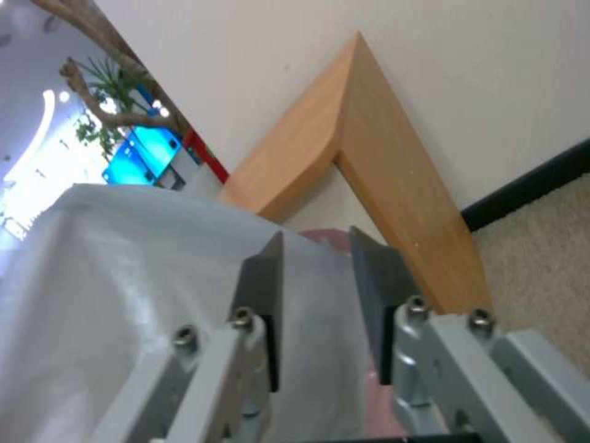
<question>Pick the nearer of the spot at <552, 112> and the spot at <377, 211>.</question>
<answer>the spot at <377, 211></answer>
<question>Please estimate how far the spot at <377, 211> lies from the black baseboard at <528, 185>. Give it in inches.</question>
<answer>20.6 inches</answer>
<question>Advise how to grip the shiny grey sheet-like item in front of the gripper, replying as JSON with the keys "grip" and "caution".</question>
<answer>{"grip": "pinch a fold or edge gently between the fingertips", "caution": "move slowly so the thin-looking material doesn't snag or tear"}</answer>
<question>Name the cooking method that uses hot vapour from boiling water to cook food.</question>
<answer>Steaming</answer>
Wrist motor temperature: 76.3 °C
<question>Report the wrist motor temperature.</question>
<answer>76.3 °C</answer>
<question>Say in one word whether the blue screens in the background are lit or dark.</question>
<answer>Lit</answer>
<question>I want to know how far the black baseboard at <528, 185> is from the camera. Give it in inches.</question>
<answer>25.6 inches</answer>
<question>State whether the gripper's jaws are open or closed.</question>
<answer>The jaws are open</answer>
